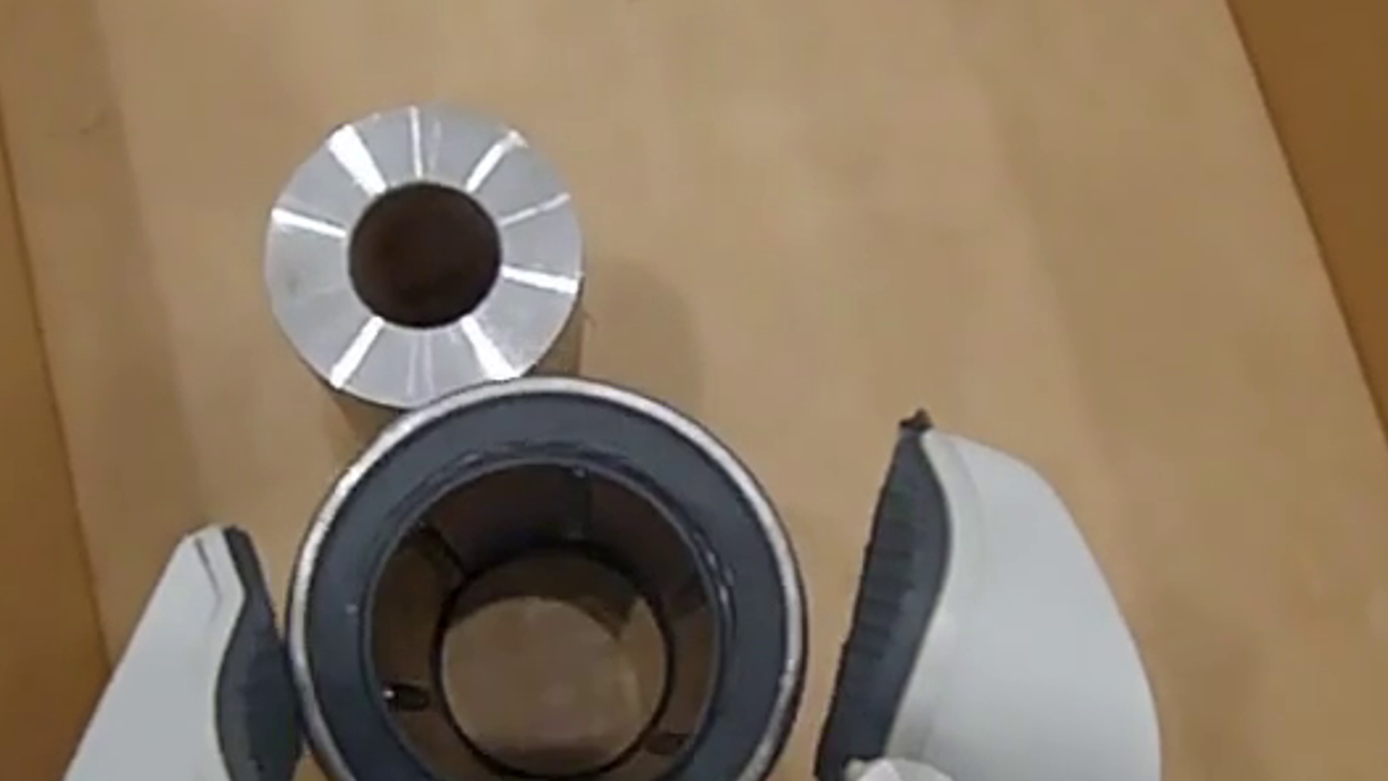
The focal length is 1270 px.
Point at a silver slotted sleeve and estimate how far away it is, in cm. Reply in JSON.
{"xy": [426, 244], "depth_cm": 15.6}
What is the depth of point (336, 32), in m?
0.20
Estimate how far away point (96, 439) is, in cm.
19.4
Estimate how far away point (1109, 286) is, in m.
0.20
